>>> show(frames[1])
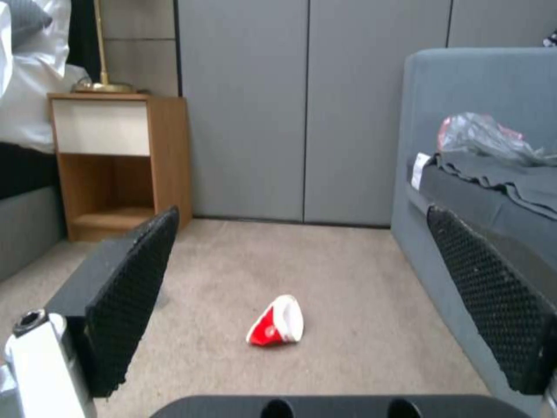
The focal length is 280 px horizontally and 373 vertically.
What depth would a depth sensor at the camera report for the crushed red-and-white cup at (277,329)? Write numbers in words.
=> Sixty-six centimetres
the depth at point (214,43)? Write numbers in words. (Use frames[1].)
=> One hundred nineteen centimetres
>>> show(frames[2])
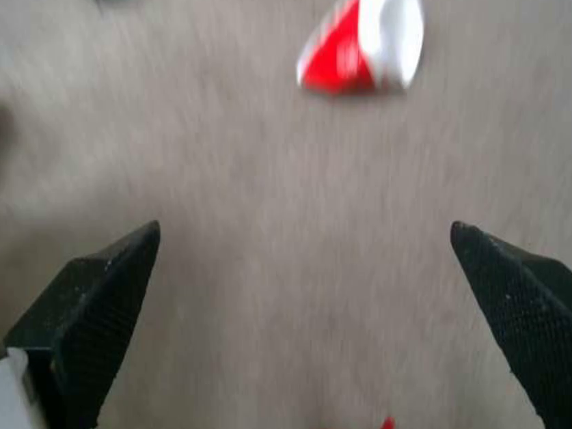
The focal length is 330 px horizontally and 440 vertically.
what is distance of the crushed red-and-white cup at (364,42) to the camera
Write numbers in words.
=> Twenty-nine centimetres
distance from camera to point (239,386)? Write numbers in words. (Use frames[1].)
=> Fifty-six centimetres
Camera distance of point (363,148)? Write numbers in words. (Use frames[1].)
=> One hundred twenty-three centimetres
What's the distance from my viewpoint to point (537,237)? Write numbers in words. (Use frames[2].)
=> Twenty-two centimetres
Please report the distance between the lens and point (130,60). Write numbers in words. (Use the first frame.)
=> One hundred twenty-five centimetres
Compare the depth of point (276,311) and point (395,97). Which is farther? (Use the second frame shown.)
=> Point (395,97)
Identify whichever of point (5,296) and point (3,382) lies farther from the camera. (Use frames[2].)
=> Point (5,296)
